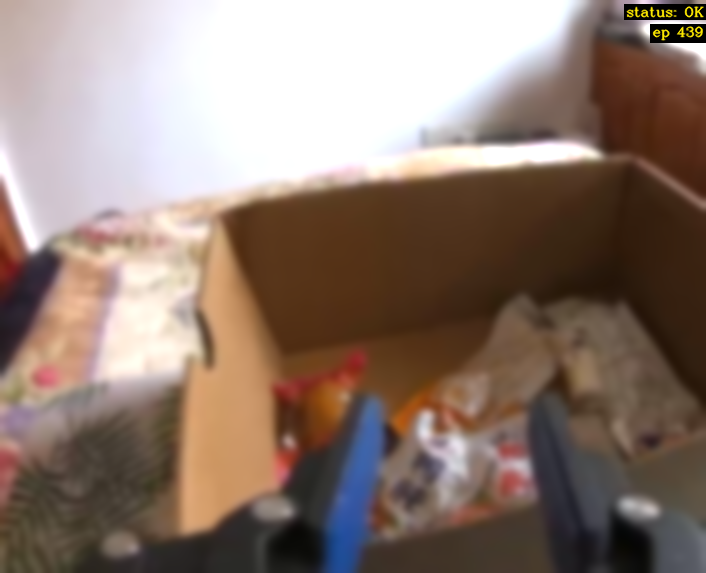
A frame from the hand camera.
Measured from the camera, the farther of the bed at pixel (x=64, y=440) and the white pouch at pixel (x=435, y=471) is the bed.
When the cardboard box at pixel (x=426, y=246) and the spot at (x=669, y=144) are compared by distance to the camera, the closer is the cardboard box at pixel (x=426, y=246).
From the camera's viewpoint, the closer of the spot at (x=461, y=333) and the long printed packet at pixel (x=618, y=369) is the long printed packet at pixel (x=618, y=369).
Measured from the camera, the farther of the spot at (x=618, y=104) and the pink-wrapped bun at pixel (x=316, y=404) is the spot at (x=618, y=104).
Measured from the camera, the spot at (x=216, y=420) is 21.3 centimetres away.
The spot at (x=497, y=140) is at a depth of 200.4 centimetres.
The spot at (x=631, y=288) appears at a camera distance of 36.0 centimetres.
